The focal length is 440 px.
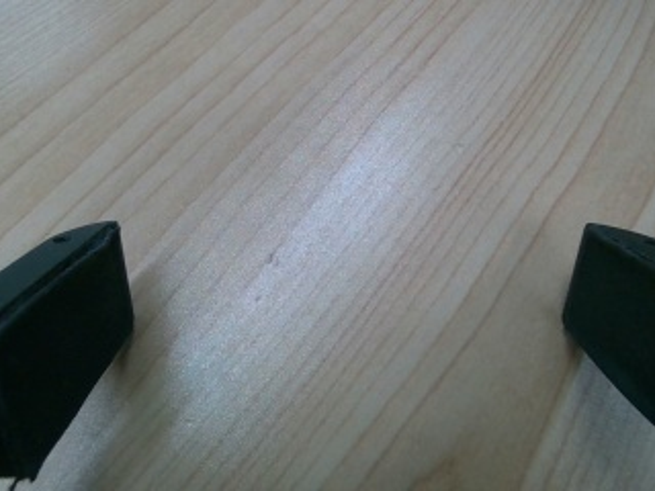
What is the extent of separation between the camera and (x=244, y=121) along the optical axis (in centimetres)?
11.6

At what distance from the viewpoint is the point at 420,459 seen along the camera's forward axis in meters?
0.087

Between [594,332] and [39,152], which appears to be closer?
[594,332]

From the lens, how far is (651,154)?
11.7cm

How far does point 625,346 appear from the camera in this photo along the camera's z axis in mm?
74

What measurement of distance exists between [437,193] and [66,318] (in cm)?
8.3

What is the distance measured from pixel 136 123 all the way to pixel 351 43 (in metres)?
0.064

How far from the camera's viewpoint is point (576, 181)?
113 mm

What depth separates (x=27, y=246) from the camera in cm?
10.1

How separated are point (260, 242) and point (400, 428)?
1.98 inches

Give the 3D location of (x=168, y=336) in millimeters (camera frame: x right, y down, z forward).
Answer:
(-34, 20, 95)

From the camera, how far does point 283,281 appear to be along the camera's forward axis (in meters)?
0.100

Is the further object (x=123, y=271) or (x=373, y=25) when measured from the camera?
(x=373, y=25)

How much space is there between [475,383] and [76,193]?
103mm

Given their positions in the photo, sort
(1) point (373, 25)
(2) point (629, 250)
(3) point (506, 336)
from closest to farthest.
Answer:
1. (2) point (629, 250)
2. (3) point (506, 336)
3. (1) point (373, 25)

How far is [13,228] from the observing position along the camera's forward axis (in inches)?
4.05

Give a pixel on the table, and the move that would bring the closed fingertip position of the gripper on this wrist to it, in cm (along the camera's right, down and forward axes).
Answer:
(367, 195), offset (0.2, -1.9, -0.3)

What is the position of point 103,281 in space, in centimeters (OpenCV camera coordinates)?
(-3.8, 0.6, 7.5)
